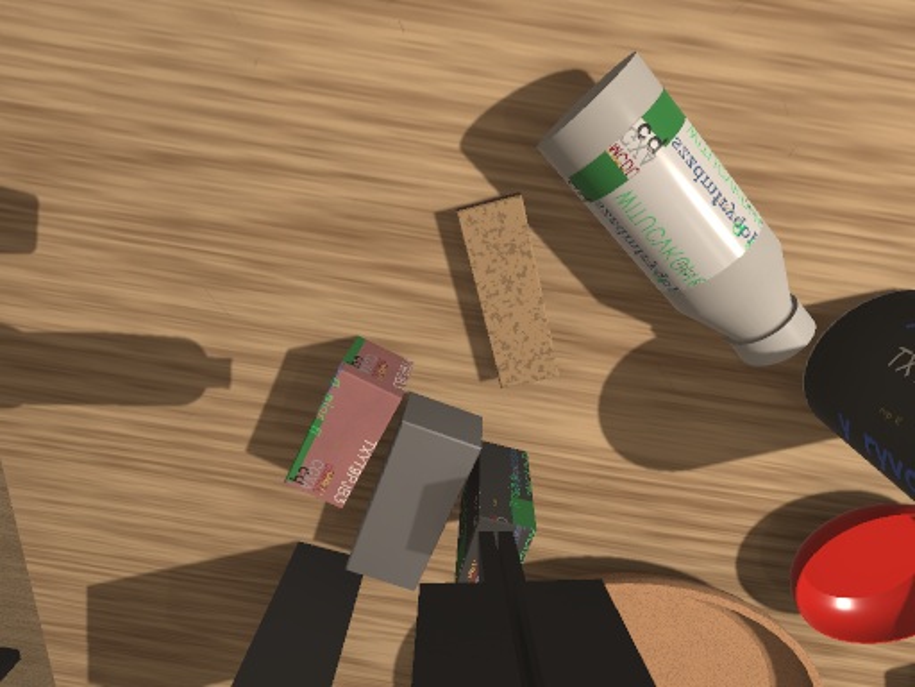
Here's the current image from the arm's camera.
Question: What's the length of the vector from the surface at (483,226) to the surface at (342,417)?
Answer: 10 centimeters

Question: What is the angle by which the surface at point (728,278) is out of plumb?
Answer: 82°

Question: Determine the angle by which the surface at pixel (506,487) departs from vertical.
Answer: 0°

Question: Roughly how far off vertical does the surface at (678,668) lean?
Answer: 90°

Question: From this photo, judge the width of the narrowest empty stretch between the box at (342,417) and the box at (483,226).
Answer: 4 centimeters

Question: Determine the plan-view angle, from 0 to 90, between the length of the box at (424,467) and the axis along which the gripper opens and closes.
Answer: 69°

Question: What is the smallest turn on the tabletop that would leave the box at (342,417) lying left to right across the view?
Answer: 63°

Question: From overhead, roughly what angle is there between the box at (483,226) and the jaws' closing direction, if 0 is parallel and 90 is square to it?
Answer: 75°

